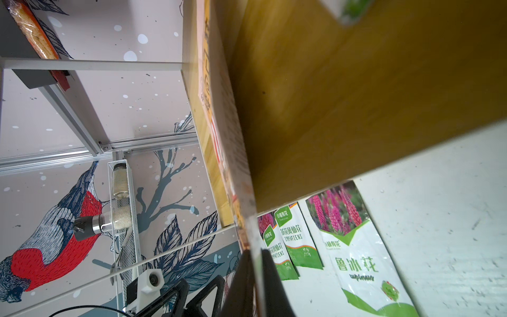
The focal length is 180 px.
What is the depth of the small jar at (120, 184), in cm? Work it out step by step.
Physical size ≈ 11.5 cm
Edges: (119, 163), (121, 199)
Size in the image = sqrt((121 - 119)^2 + (199 - 163)^2) = 36 px
Distance from the camera = focal length * physical size / size in the image = 180 * 11.5 / 36 = 57.5 cm
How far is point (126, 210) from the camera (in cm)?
54.1
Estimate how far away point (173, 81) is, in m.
0.58
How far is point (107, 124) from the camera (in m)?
0.62
